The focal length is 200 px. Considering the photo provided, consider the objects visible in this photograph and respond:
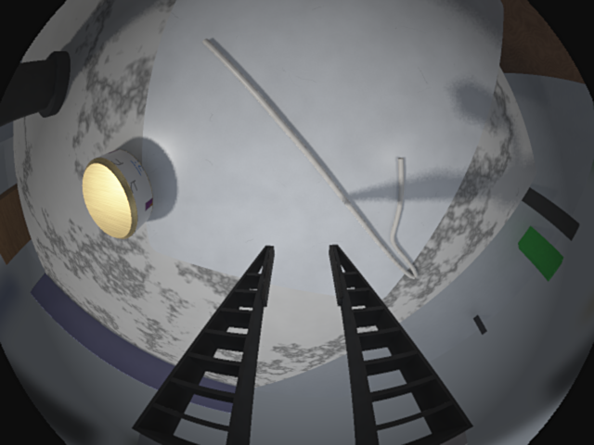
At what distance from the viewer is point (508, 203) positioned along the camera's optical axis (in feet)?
0.530

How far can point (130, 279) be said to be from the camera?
22.5 cm

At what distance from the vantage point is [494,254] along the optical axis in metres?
1.228

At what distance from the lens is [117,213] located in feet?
0.416

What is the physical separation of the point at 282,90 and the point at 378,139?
0.264 feet

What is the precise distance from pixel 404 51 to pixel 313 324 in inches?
12.99

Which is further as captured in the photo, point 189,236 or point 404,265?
point 404,265

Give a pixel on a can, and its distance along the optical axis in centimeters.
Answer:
(117, 193), 11.7 centimeters

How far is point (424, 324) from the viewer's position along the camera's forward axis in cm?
172.8

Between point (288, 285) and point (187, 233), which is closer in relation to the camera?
point (187, 233)

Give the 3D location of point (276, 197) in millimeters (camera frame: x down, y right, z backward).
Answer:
(-21, -17, -161)

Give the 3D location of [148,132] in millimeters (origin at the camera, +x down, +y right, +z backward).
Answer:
(-78, -128, -126)

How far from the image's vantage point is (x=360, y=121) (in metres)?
0.130

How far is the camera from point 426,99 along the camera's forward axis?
11.6 cm

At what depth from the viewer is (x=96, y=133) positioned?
11.7 centimetres

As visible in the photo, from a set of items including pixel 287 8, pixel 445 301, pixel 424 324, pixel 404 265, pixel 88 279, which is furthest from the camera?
pixel 424 324

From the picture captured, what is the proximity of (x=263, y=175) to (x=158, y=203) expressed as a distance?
111 mm

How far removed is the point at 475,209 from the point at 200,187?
0.963 ft
